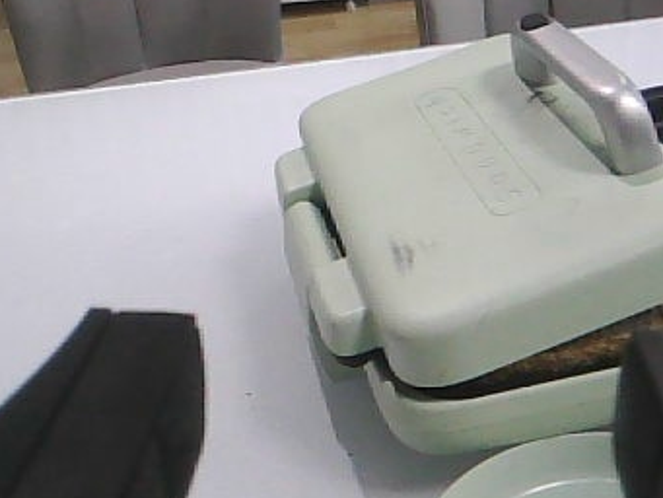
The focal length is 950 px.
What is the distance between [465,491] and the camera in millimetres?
426

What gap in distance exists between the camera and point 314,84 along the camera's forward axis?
89.1 cm

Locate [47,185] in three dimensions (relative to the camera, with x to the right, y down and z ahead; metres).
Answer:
(-0.216, -0.050, 0.755)

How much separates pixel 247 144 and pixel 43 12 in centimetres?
94.7

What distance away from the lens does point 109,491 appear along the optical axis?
0.081 metres

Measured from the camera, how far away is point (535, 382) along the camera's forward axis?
42.5cm

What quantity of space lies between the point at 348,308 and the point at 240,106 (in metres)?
0.463

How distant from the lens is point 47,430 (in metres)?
0.086

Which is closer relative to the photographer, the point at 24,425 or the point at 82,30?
the point at 24,425

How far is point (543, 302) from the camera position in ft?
1.317

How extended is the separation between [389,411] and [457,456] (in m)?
0.057

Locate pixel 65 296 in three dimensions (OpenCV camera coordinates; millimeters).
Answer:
(-166, 28, 623)

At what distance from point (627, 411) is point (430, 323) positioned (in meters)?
0.296

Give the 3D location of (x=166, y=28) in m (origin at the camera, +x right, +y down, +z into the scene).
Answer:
(-0.305, -0.408, 1.769)

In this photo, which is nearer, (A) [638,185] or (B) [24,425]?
(B) [24,425]

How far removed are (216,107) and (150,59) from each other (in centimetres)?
98.8

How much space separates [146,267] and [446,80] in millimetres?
234

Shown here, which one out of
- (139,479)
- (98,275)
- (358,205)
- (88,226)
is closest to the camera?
(139,479)

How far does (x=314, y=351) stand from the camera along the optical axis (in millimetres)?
554

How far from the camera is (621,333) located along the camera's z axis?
42.7 centimetres

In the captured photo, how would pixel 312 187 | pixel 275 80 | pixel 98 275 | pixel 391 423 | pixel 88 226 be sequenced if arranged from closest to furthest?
pixel 391 423 < pixel 312 187 < pixel 98 275 < pixel 88 226 < pixel 275 80

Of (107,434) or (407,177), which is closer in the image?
(107,434)

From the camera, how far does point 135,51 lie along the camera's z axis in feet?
5.811
